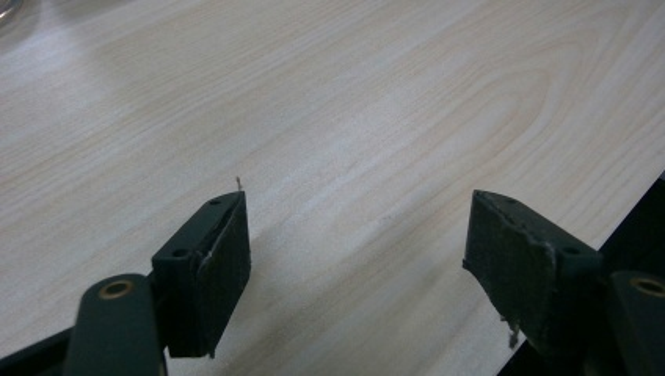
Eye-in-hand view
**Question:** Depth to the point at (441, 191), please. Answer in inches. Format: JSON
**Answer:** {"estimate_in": 5.1}

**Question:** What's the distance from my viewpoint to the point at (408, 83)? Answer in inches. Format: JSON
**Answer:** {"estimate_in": 5.8}

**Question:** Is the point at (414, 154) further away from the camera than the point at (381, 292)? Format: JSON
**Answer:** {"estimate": true}

